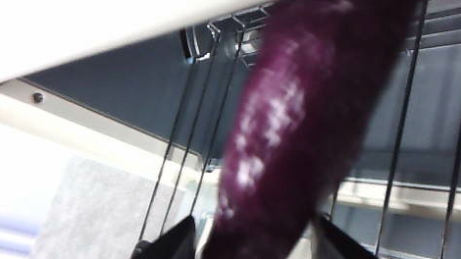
In a straight line, how far is the eggplant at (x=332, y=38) from the fingertips? 6.7 cm.
